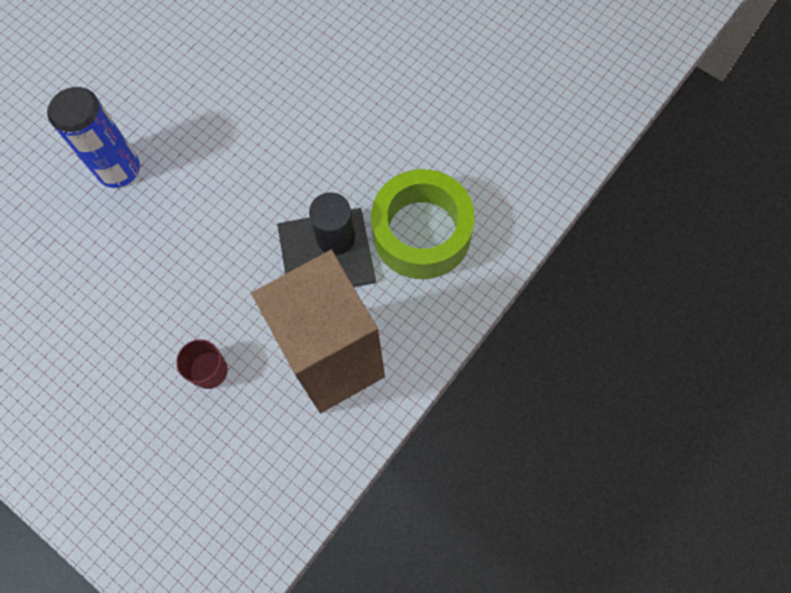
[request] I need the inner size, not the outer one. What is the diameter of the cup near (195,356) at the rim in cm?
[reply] 4.3
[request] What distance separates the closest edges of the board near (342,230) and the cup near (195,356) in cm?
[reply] 9.4
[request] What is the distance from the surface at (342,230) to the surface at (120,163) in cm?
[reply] 26.8
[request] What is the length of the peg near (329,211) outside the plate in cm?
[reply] 6.9
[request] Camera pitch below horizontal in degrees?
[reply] 72
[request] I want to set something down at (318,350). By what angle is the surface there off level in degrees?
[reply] 0
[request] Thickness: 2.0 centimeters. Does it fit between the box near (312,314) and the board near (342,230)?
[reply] yes
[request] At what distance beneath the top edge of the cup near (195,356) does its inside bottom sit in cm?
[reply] 4.3
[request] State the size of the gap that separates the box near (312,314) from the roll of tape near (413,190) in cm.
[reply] 6.9
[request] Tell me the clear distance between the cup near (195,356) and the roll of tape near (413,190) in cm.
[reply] 20.0
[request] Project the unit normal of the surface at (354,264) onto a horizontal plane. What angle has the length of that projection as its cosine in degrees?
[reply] 90
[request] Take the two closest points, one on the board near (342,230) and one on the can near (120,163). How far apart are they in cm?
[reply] 17.8
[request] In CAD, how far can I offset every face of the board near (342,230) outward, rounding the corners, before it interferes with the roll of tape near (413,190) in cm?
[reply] 0.6
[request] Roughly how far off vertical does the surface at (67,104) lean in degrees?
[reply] 90
